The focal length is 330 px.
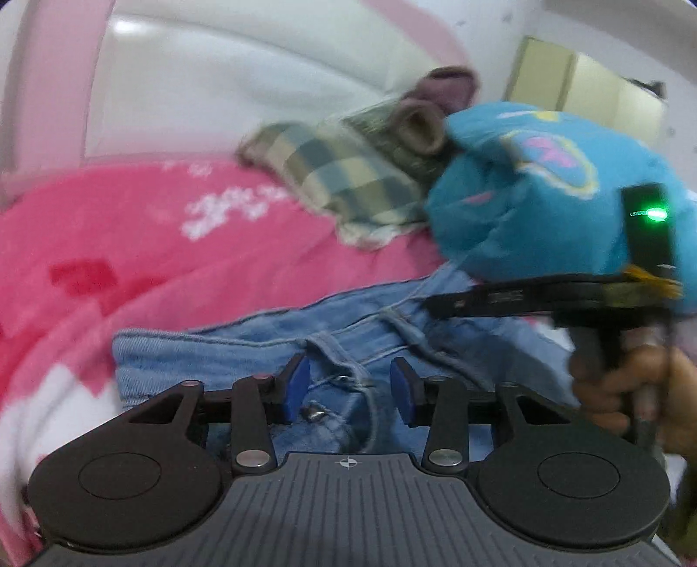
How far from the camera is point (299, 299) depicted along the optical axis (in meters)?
0.266

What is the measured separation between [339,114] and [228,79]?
288 mm

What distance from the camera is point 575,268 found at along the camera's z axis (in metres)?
0.316

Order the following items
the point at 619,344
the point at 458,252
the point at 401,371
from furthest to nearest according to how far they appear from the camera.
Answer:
the point at 458,252
the point at 619,344
the point at 401,371

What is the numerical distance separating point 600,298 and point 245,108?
52.7cm

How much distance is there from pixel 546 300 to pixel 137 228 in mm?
347

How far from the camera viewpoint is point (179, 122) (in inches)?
14.70

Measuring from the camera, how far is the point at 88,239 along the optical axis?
0.216m

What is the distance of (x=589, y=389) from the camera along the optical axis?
15.6 cm

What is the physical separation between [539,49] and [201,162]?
2.709 metres

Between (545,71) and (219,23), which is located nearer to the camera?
(219,23)

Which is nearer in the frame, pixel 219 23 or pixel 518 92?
pixel 219 23

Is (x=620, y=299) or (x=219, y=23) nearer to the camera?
(x=620, y=299)

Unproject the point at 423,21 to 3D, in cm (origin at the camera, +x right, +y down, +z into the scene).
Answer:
(24.2, -86.1, 77.5)

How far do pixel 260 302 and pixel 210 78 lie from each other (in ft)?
1.241

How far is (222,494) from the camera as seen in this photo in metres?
0.049

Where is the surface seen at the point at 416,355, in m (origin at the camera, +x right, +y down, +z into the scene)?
(0.044, 0.045, 0.205)

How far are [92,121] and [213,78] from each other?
0.633 feet

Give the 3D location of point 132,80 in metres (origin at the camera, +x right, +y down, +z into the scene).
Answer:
(-0.284, -0.269, 0.289)

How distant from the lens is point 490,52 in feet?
4.180

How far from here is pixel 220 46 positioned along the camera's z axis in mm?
364

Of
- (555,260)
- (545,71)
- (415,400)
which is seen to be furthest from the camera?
(545,71)

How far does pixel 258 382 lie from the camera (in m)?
0.096
